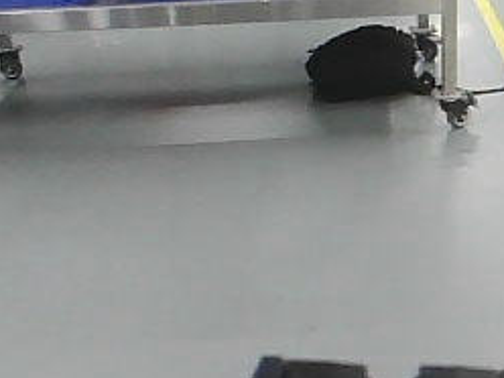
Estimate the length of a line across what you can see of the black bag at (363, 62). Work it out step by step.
Real size: about 33.0 cm
Edges: (305, 68), (417, 57)
Size in the image = sqrt((417 - 305)^2 + (68 - 57)^2) = 113 px
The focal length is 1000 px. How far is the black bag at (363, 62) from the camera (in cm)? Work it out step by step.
Depth = focal length * real size / size in the image = 1000 * 33.0 / 113 = 292.0 cm
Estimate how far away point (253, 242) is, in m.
2.142
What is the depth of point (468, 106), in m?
2.678
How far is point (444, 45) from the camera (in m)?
2.634
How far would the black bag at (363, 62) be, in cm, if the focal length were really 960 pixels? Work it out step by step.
Depth = focal length * real size / size in the image = 960 * 33.0 / 113 = 280.4 cm
